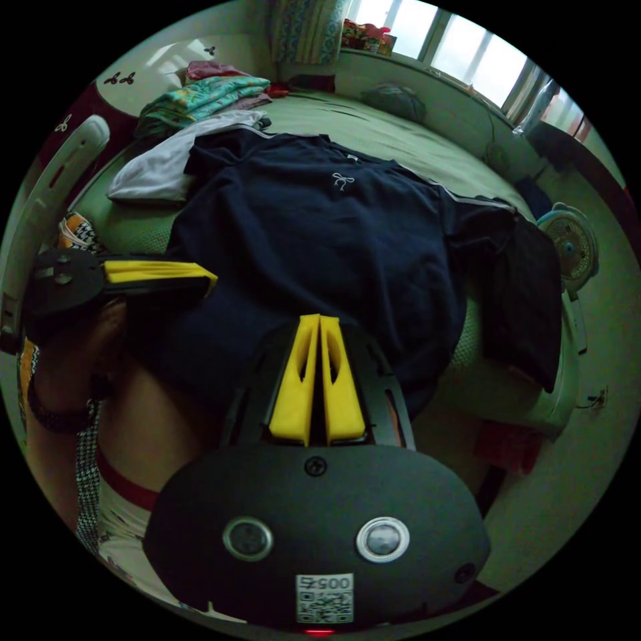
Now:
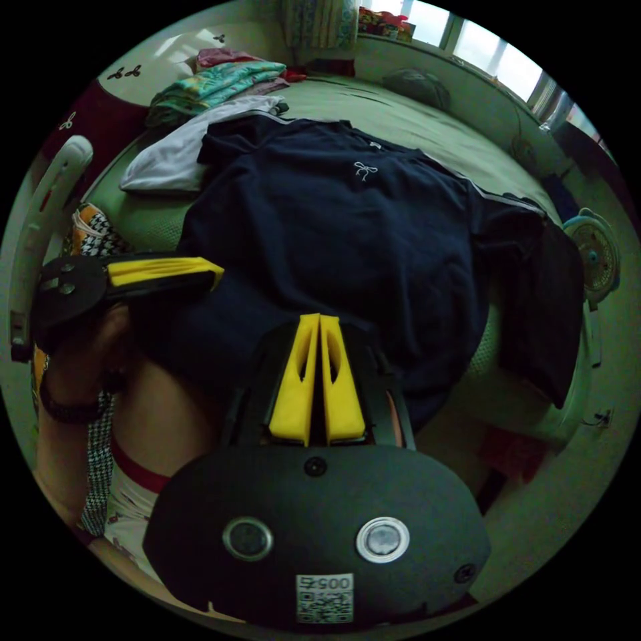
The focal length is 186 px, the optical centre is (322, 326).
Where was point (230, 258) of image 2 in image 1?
[219, 265]
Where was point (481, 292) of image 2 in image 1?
[458, 287]
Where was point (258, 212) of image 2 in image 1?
[242, 221]
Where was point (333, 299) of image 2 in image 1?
[319, 301]
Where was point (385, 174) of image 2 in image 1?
[362, 184]
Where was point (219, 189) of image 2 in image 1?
[204, 200]
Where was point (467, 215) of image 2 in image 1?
[441, 218]
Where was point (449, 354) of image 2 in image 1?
[431, 347]
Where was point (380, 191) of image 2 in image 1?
[357, 200]
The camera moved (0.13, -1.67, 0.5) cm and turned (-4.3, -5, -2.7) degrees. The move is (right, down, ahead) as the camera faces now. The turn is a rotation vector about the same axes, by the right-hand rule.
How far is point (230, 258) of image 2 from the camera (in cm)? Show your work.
Same point in image 1: (219, 265)
Lens distortion: too large to triangulate
Estimated depth ≈ 22.0 cm
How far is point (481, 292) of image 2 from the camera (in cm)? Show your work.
Same point in image 1: (458, 287)
Lens distortion: too large to triangulate
Estimated depth ≈ 20.6 cm
